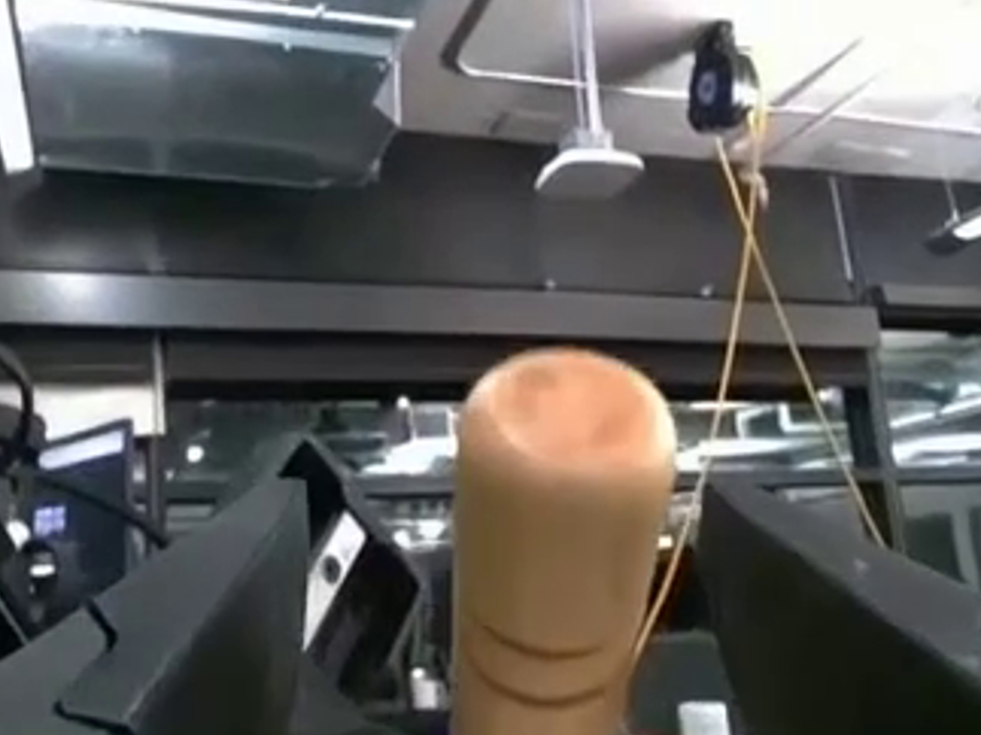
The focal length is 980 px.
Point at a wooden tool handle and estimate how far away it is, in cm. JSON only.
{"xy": [569, 441], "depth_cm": 7.7}
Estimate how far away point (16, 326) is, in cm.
330.7
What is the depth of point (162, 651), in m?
0.066
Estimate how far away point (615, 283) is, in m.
3.969
